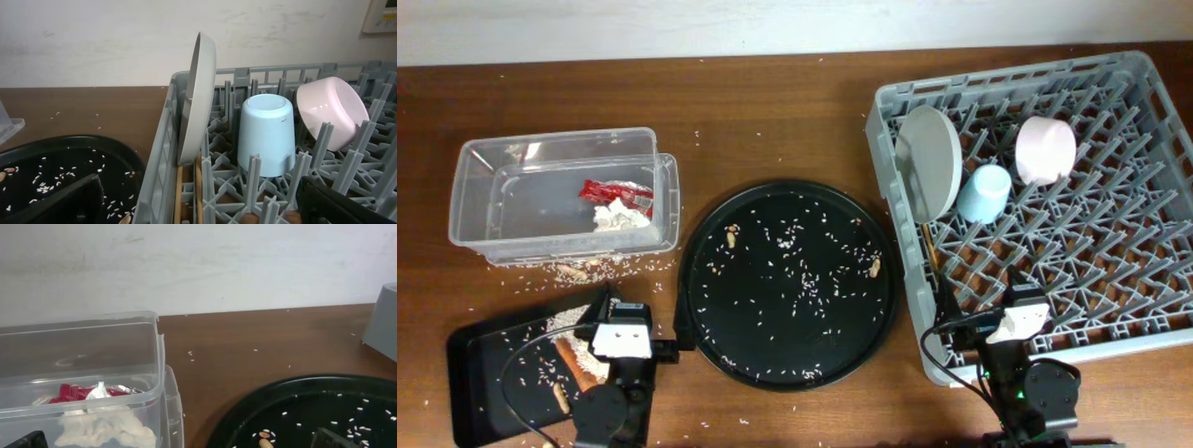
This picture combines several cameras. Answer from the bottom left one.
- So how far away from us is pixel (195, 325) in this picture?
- about 58.0 centimeters
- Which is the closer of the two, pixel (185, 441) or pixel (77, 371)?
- pixel (185, 441)
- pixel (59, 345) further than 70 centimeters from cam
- no
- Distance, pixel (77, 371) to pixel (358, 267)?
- about 63.5 centimeters
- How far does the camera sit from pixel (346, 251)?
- about 62.1 centimeters
